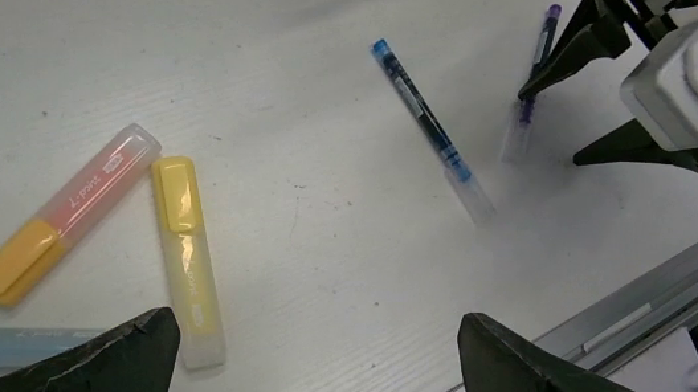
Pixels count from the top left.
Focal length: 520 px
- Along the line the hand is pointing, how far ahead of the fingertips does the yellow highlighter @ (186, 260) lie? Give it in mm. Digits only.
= 99
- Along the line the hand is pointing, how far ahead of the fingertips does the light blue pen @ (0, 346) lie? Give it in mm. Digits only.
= 44
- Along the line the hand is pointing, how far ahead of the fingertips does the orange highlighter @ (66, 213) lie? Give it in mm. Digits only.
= 108
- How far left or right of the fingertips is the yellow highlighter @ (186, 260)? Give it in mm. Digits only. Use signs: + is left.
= +76
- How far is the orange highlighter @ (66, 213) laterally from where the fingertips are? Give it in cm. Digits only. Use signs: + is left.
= +13.5
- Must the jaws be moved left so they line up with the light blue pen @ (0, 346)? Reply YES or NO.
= YES
